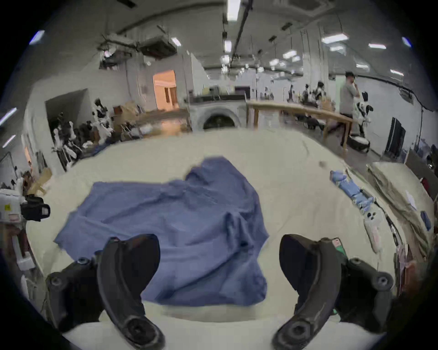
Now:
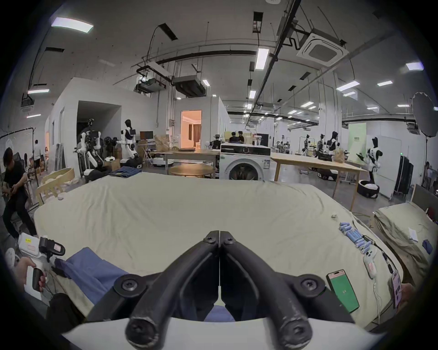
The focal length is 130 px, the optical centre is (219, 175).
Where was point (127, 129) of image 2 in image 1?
[98, 109]
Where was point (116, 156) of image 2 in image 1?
[93, 139]
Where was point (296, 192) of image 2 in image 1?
[275, 136]
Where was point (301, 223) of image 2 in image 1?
[280, 170]
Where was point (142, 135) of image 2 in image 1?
[116, 110]
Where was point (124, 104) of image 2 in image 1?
[90, 85]
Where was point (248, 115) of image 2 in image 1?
[226, 69]
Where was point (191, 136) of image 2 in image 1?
[169, 100]
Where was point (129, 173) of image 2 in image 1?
[97, 151]
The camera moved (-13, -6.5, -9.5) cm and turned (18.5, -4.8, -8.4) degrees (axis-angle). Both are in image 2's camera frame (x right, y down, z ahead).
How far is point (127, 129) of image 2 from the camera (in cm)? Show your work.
Same point in image 1: (98, 109)
Lens distortion: too large to triangulate
Depth: about 300.0 cm
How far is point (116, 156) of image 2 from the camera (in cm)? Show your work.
Same point in image 1: (93, 139)
Lens distortion: too large to triangulate
Depth: about 366.9 cm
